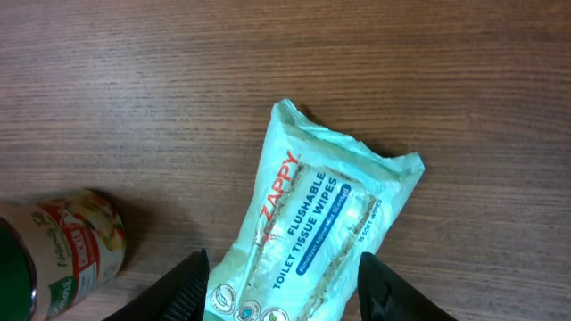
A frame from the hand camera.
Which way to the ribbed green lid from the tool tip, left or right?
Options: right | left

left

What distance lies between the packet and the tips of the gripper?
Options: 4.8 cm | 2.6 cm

4.8 cm

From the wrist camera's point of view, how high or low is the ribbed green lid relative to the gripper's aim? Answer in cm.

1.6 cm down

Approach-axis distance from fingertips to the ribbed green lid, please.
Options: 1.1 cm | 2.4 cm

1.1 cm

